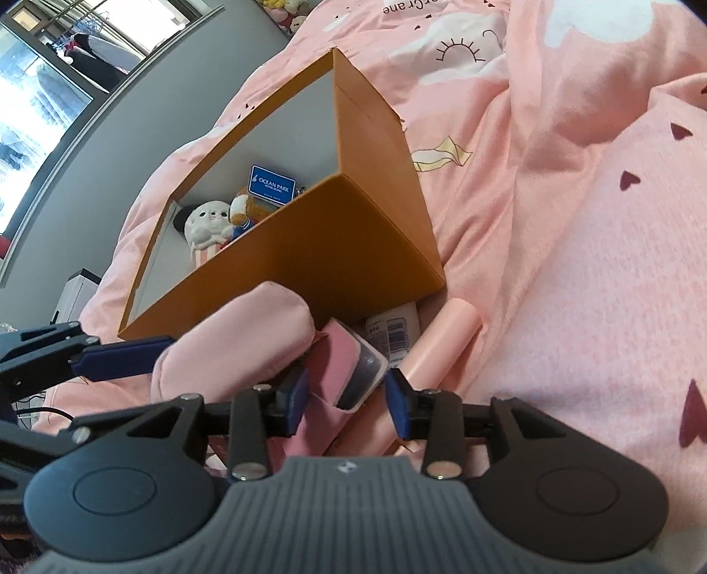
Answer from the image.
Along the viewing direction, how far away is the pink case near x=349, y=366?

The depth is 5.6 in.

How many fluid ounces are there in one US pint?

16 fluid ounces

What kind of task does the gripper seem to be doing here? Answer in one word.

Tidying

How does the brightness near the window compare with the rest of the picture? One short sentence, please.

The window area is very bright and washed out, while the rest is more softly lit.

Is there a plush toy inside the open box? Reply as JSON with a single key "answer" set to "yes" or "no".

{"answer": "yes"}

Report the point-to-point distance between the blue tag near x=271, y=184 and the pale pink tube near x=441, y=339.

Close to 10.6 in.

